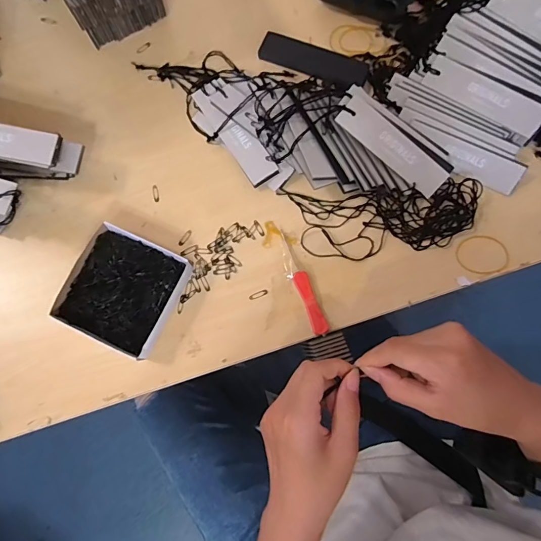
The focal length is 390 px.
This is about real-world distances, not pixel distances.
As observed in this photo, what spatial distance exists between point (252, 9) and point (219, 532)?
66.9 cm

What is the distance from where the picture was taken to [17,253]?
40.2 cm

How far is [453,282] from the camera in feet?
1.30

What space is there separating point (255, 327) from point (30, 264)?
0.791 ft

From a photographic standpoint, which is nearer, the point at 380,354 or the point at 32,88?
the point at 380,354

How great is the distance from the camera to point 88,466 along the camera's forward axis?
1.05 metres

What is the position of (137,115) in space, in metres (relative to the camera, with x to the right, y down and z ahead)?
(-0.150, -0.175, 0.437)

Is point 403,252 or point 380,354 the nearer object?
point 380,354

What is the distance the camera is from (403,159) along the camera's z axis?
15.40 inches

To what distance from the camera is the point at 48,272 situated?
398 millimetres

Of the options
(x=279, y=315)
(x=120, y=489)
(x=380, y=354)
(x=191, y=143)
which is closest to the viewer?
(x=380, y=354)

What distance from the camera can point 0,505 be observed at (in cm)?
102.2

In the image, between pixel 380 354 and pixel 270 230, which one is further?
pixel 270 230

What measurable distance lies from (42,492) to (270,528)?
1.03 metres

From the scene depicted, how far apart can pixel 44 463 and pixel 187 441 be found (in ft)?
2.45

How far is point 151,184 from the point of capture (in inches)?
16.49

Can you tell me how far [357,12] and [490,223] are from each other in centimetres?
28.7

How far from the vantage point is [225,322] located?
387 mm

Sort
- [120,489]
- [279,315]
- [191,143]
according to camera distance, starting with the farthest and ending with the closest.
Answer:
[120,489] → [191,143] → [279,315]

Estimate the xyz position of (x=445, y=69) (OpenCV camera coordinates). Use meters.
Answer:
(0.184, -0.211, 0.407)

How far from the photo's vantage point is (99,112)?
438 millimetres

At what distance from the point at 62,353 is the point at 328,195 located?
12.36 inches

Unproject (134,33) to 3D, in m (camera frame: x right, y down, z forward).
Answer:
(-0.161, -0.281, 0.459)
